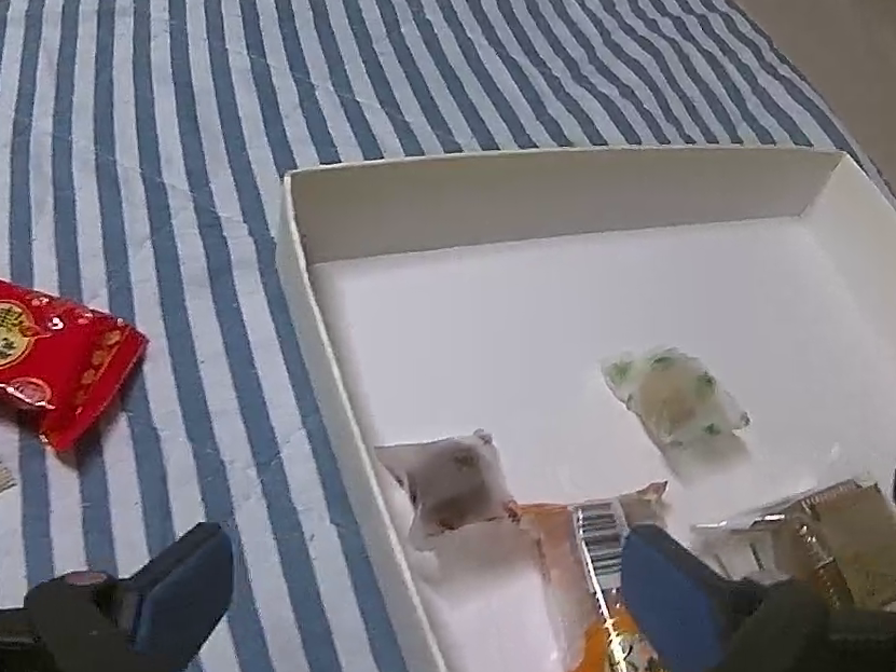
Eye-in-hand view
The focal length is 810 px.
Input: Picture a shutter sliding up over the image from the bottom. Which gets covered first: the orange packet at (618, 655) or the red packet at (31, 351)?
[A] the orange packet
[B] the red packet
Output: A
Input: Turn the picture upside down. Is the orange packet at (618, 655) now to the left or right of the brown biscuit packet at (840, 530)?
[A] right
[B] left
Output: A
